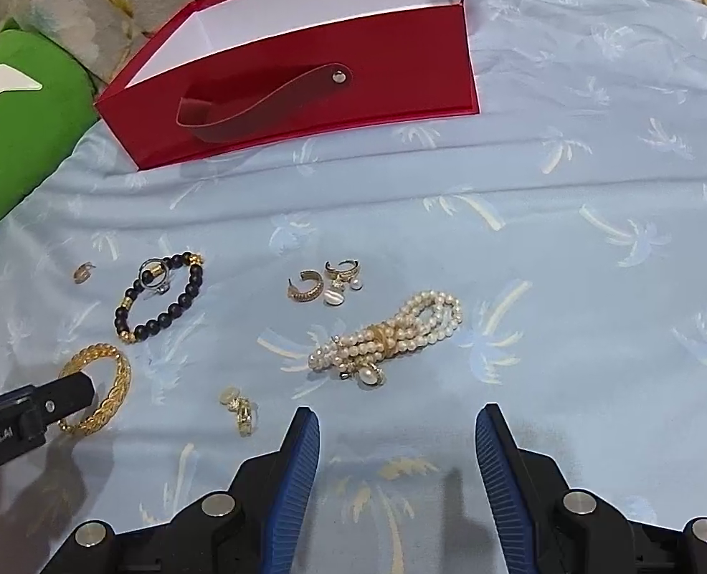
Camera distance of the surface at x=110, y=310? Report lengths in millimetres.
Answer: 260 millimetres
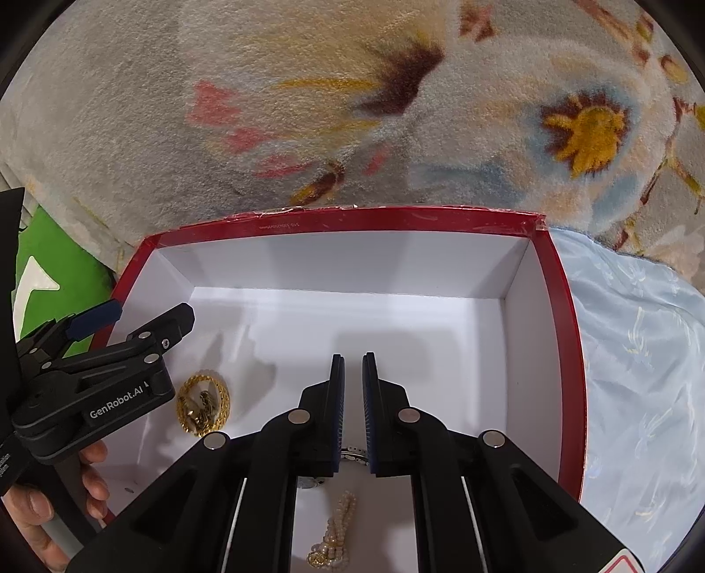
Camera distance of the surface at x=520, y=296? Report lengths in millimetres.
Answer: 154 millimetres
